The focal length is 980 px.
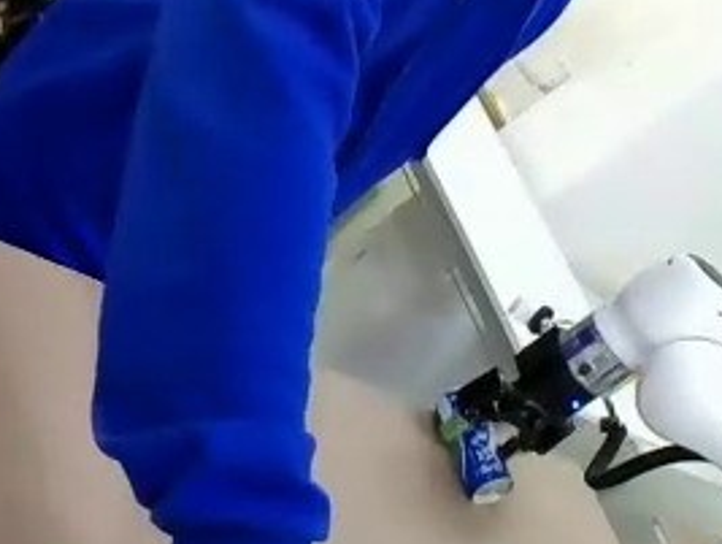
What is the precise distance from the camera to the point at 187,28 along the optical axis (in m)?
0.529

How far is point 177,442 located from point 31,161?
398mm

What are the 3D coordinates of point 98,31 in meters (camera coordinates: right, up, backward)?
(-0.205, 0.190, -0.736)

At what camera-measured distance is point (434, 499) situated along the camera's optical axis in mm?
986

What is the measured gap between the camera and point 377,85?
80.8 cm

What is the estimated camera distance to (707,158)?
2628 mm

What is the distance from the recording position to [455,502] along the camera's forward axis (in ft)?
3.338

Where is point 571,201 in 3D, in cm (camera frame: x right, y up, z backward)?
(57.1, 19.9, -264.1)

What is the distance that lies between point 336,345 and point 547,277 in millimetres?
797

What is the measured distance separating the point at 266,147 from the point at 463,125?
1684 millimetres

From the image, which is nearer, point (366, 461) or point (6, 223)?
point (6, 223)

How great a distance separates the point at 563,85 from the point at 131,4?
195.4 cm

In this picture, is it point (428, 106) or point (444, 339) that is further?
point (444, 339)

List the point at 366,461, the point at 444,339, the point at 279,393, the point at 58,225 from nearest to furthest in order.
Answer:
the point at 279,393
the point at 58,225
the point at 366,461
the point at 444,339

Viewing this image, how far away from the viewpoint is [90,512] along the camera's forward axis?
60.2cm

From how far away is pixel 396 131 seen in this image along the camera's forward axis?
87.0 centimetres

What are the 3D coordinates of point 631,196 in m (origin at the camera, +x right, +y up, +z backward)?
(0.750, 0.223, -2.673)

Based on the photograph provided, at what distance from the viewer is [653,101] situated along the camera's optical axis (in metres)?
2.457

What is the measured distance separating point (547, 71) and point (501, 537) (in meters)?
1.711

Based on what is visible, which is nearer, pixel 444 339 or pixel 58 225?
pixel 58 225

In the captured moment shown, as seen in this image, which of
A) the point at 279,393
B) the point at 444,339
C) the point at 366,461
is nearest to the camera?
the point at 279,393

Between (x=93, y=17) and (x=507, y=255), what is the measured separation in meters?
1.197

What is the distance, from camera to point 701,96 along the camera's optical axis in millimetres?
2418
